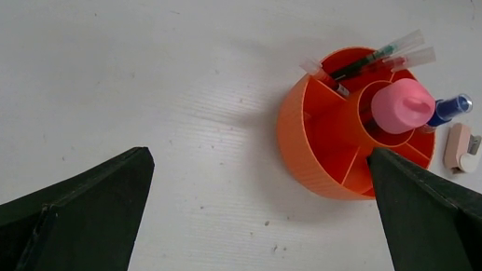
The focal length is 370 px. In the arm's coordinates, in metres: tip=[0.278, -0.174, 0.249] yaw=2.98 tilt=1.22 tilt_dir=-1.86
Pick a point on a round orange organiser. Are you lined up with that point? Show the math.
Round orange organiser: at (324, 142)
Spot straight below the gripper: (191, 199)
Error right in the picture: about 0.124 m
Error up in the picture: about 0.055 m
Picture right, in the arm's axes = (cos(yaw), sin(yaw)) = (cos(2.98), sin(2.98)) = (-0.987, 0.161)
Picture up, in the arm's axes = (-sin(yaw), cos(yaw)) = (-0.161, -0.987)
Move = error right * picture right + error up * picture up = 0.124 * (-0.987, 0.161) + 0.055 * (-0.161, -0.987) = (-0.131, -0.034) m
Goal = tip + move = (0.278, -0.174) + (-0.131, -0.034) = (0.147, -0.208) m
Distance to move = sqrt((-0.131)^2 + (-0.034)^2) = 0.135 m
Lined up (within 0.02 m)? 0.135 >= 0.02, so no
